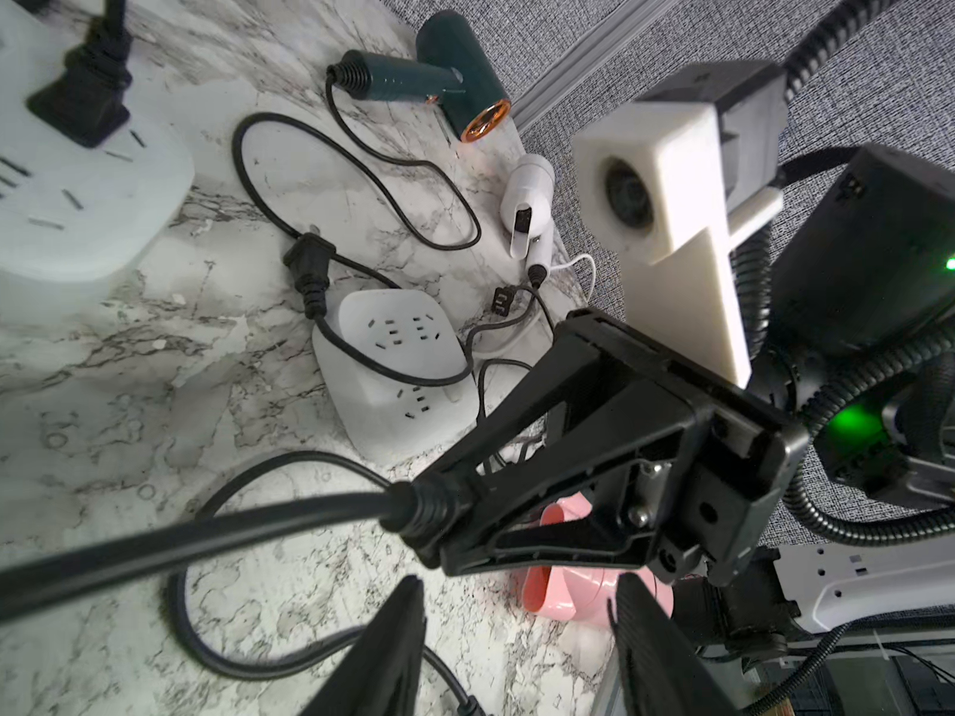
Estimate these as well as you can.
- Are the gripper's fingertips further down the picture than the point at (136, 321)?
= yes
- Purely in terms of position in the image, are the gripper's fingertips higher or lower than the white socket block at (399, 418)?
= lower
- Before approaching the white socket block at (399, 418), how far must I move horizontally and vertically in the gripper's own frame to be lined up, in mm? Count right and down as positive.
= (-62, 37)
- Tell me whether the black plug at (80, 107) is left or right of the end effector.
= left
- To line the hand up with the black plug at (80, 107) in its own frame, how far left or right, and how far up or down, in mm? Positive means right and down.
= (-150, -100)
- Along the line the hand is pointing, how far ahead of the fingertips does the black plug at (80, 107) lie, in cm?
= 10.0
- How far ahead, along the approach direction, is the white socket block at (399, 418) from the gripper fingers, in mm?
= 122
